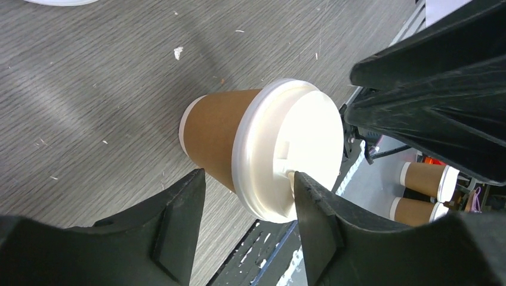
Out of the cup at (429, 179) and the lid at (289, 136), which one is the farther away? The cup
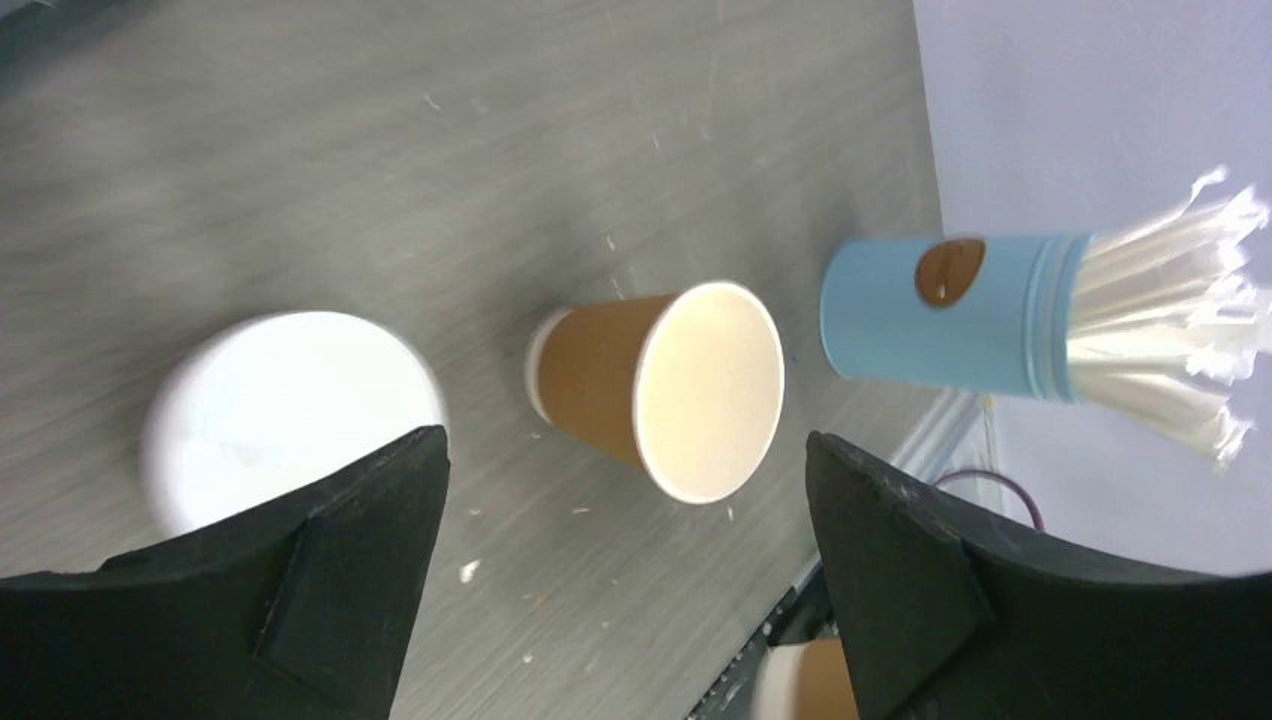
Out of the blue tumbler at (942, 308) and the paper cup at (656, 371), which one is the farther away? The blue tumbler
